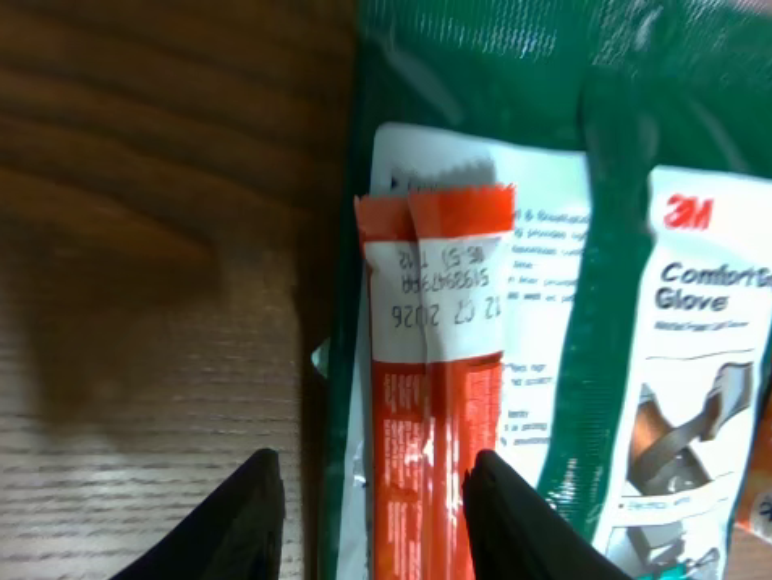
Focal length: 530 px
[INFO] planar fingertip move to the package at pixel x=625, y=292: Right by 5.9 centimetres, then up by 2.0 centimetres.
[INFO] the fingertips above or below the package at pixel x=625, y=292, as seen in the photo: Below.
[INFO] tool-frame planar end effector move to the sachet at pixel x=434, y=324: Right by 1.4 centimetres, then up by 2.1 centimetres.
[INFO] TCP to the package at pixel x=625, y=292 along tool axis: 3.6 centimetres.
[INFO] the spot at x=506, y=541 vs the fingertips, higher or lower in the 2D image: Lower.
